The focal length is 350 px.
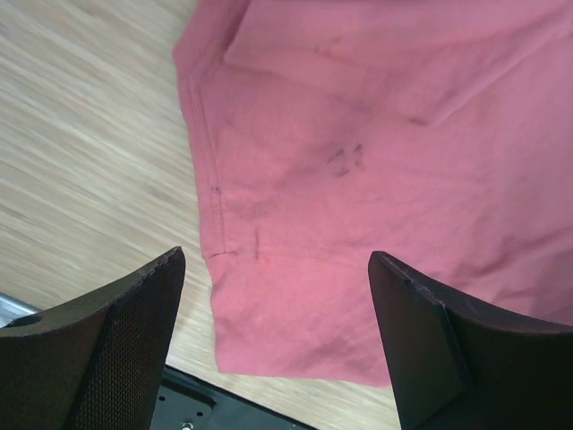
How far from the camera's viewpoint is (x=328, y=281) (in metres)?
0.297

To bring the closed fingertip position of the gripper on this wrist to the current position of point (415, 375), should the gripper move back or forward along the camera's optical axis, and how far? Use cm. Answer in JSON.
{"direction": "back", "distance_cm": 4.6}

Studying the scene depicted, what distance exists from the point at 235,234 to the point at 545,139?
242 millimetres

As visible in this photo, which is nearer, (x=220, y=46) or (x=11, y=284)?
(x=220, y=46)

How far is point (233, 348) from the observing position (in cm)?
31.9

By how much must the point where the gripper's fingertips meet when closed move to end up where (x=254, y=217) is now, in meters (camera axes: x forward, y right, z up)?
(0.125, -0.022, 0.018)

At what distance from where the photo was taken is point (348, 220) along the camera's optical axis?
276mm

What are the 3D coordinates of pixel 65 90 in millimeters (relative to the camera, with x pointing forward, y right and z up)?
(240, -153, 88)

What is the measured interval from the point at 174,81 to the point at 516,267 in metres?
0.307

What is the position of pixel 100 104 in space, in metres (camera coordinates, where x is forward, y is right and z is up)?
(0.244, -0.131, 0.079)

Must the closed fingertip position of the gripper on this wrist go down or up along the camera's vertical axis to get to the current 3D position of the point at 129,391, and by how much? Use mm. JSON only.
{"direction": "down", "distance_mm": 30}

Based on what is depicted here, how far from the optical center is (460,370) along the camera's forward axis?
7.8 centimetres

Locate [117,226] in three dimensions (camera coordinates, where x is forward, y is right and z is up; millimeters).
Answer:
(278, -135, -7)

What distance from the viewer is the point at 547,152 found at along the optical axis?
10.17 inches

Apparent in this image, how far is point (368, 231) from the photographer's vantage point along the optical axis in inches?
11.04

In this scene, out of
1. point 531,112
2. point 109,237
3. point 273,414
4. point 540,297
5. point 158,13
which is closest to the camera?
point 158,13

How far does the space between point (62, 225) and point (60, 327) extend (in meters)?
0.246

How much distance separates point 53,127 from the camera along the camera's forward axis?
0.818 feet

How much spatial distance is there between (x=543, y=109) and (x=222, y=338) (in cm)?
31.1

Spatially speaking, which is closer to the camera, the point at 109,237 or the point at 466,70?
the point at 466,70

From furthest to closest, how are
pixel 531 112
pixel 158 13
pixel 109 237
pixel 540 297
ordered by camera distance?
pixel 540 297 > pixel 109 237 > pixel 531 112 > pixel 158 13

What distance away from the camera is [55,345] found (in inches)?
2.55

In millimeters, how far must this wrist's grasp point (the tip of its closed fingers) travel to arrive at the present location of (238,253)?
140

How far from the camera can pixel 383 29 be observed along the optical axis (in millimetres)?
227

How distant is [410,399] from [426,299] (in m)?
0.036

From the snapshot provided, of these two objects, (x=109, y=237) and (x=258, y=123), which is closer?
(x=258, y=123)

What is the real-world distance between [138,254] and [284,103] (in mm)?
168
